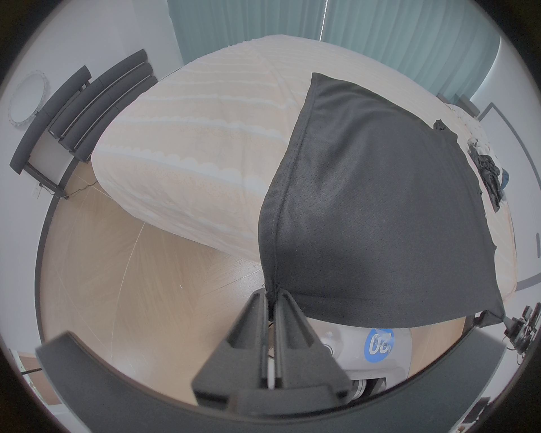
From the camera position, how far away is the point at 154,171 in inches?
6.38

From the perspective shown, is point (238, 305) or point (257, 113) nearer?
point (257, 113)

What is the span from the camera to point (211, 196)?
15.7 centimetres

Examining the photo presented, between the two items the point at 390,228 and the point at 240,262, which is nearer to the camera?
the point at 390,228

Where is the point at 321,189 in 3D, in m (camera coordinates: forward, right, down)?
(0.142, 0.053, -0.027)

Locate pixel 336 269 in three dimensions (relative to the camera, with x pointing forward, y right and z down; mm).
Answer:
(125, 62, 49)

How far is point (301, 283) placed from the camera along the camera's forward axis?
4.92 inches

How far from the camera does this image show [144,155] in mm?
163

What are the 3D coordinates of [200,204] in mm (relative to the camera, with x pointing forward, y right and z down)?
(166, -83, -14)

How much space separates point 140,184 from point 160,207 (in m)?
0.049

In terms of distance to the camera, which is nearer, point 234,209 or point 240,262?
point 234,209

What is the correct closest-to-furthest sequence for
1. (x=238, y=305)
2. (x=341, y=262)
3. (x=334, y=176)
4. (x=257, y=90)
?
(x=341, y=262), (x=334, y=176), (x=257, y=90), (x=238, y=305)

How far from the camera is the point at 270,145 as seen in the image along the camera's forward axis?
166mm

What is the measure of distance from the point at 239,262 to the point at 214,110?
18.16 inches

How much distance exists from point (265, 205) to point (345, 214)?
0.078m

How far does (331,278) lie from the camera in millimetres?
124

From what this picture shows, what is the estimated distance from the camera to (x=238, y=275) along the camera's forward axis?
498mm

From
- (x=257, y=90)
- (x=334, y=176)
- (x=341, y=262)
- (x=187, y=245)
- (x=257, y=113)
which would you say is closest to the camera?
(x=341, y=262)

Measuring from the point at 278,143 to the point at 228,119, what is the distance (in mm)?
86

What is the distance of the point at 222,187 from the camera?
0.501 ft

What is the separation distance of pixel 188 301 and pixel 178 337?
0.532 ft

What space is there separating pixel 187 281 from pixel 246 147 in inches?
21.52

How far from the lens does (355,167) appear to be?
0.150m
